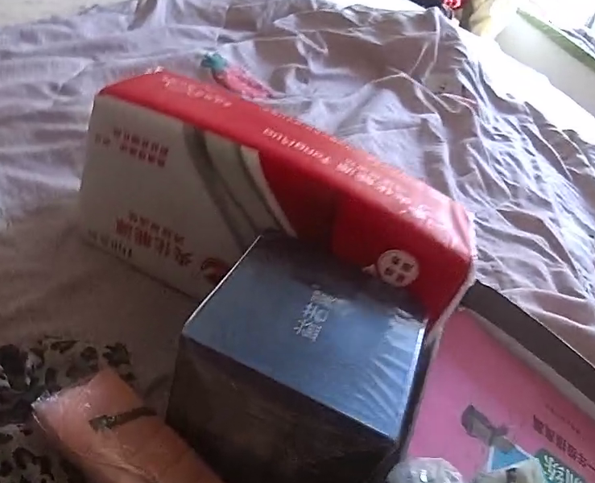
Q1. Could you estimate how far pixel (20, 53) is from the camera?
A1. Close to 384 millimeters.

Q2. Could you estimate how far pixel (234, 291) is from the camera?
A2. Close to 166 millimeters.

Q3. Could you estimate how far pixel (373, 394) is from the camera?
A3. Close to 147 millimeters.

